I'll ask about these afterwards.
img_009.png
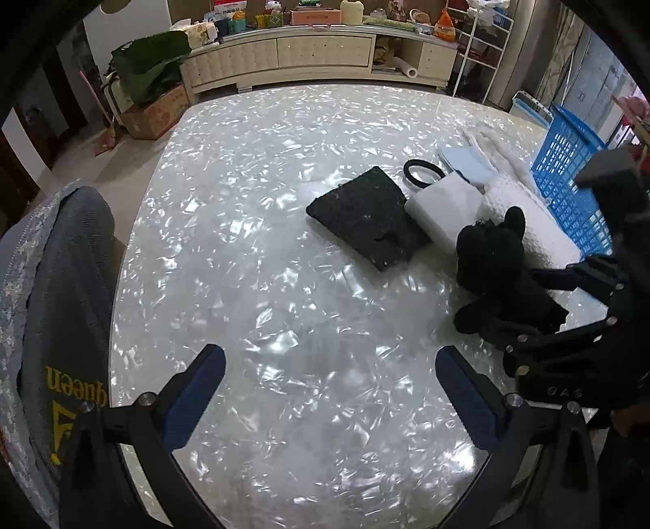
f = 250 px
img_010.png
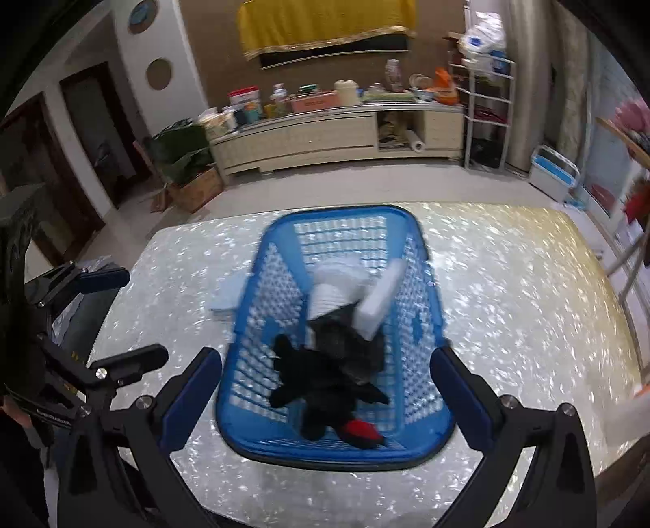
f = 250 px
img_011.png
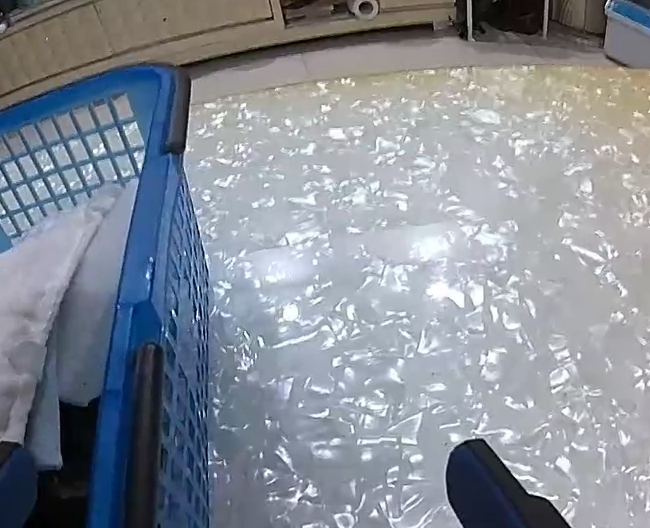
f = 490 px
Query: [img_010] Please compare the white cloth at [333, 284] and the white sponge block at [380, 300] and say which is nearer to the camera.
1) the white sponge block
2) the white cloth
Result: 1) the white sponge block
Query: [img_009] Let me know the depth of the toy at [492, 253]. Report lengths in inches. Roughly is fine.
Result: 6 inches.
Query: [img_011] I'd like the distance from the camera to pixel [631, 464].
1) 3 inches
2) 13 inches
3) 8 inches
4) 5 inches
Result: 3) 8 inches
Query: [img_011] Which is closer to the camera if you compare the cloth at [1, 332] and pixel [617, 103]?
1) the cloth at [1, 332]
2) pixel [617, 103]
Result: 1) the cloth at [1, 332]
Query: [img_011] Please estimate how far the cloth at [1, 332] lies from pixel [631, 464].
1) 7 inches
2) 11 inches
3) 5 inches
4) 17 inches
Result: 2) 11 inches
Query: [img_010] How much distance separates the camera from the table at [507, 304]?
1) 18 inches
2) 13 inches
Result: 2) 13 inches
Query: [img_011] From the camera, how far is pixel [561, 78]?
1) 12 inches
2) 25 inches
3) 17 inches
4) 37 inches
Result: 3) 17 inches
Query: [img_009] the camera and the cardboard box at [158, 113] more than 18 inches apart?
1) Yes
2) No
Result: 1) Yes
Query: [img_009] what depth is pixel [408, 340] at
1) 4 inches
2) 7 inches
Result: 2) 7 inches
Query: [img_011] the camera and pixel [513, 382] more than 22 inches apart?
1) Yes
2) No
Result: 2) No
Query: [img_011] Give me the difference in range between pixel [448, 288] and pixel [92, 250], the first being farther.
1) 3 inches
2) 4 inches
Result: 2) 4 inches
